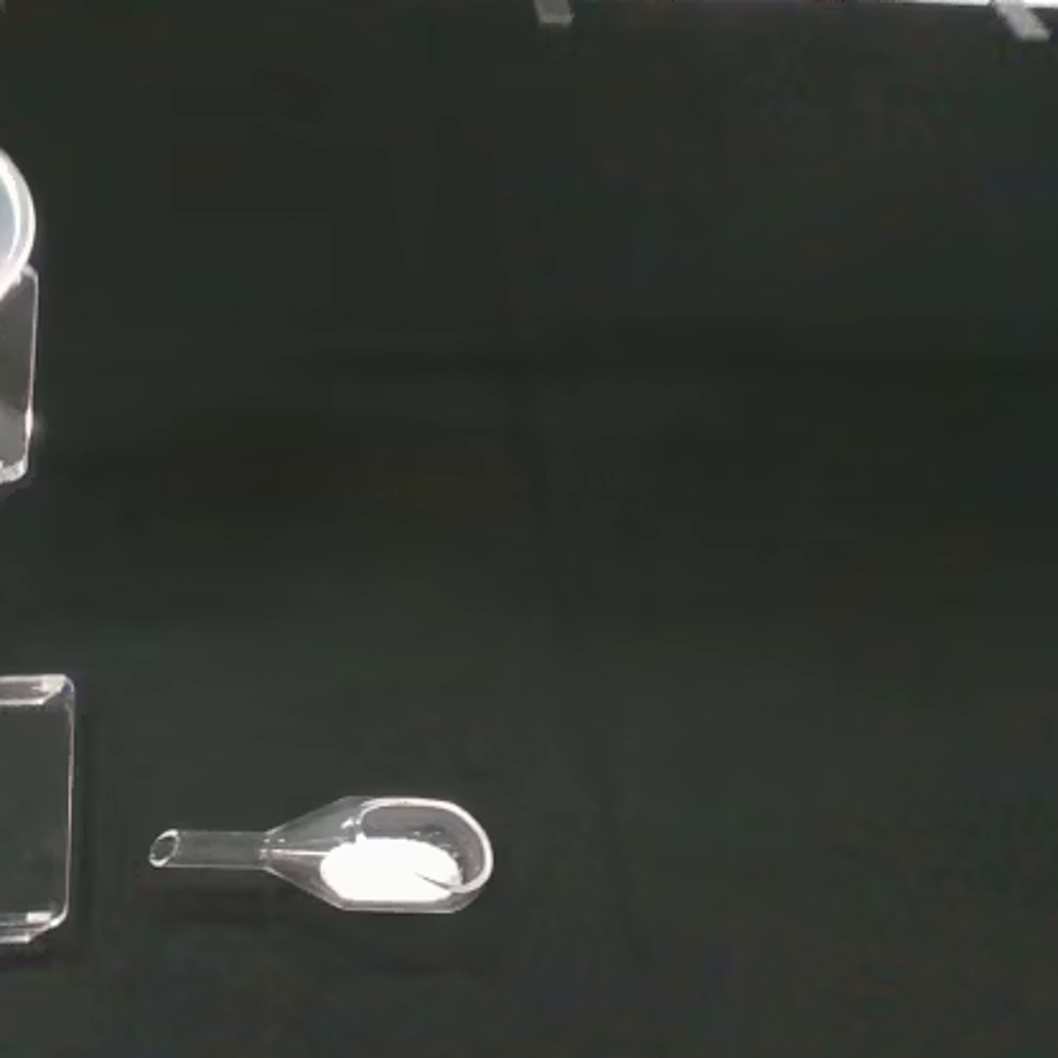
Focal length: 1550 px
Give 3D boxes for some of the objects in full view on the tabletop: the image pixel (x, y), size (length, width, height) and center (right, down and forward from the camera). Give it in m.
1. clear glass scoop: [352, 853]; [0.104, 0.031, 0.021]; [-0.064, 0.100, 0.481] m

